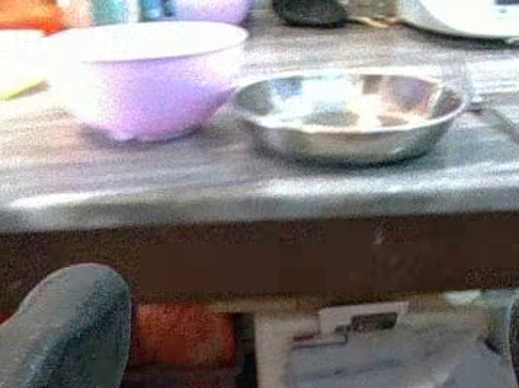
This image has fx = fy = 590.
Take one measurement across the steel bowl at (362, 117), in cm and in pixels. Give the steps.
True size ≈ 13.1 cm
Endpoints: (242, 117), (455, 117)
Size in the image = 455 - 242 = 213 px
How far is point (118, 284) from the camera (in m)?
0.095
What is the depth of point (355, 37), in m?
0.765
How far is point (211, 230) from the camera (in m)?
0.349
